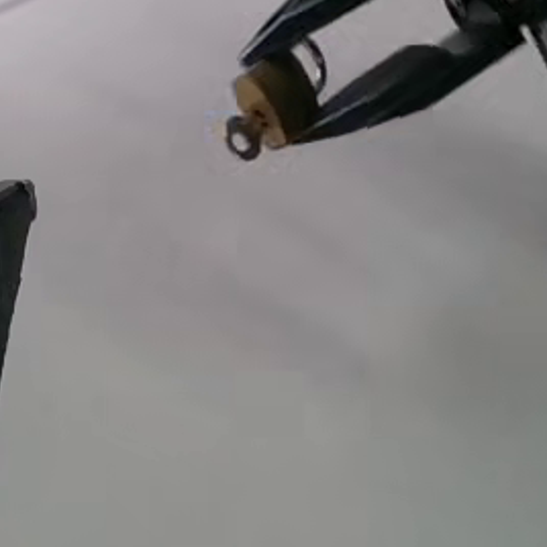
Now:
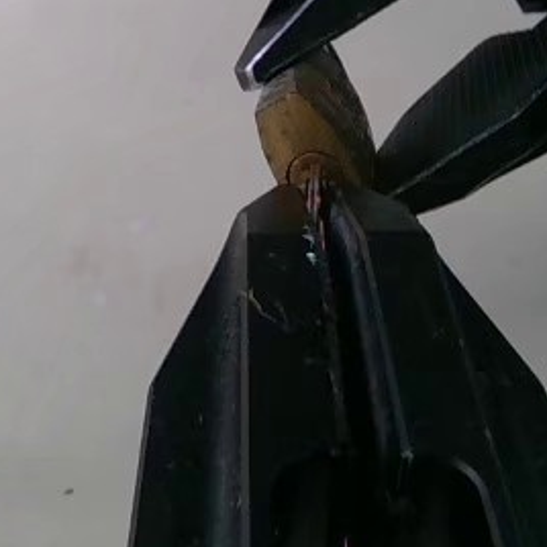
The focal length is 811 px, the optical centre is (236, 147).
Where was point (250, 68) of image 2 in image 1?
on the gripper
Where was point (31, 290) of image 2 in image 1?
[217, 81]
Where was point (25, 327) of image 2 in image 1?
[205, 99]
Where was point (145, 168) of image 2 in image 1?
[329, 47]
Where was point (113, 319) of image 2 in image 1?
hidden
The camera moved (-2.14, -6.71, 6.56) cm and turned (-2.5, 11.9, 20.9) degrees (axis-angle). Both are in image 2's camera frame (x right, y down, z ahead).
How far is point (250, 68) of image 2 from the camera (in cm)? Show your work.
In image 1: it moves with the camera, so can't triangulate
Depth ≈ 11.1 cm
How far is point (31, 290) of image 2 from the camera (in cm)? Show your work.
In image 1: (217, 81)
Lens distortion: small
With the camera's turn undone = (217, 81) rotated by (2.5, -11.9, -20.9) degrees = (19, 86)
Shift in y = 86 − 290 = -204 px
Pixels from centre = 86 − 147 = -61 px
Depth = (focal length × move down − pixels from centre × move ahead) ÷ shift = (811 × (-6.71) − (-61) × 6.56) ÷ (-204) = (-5441.81 − (-400.16)) ÷ (-204) = -5041.65 ÷ (-204) = 24.7 cm
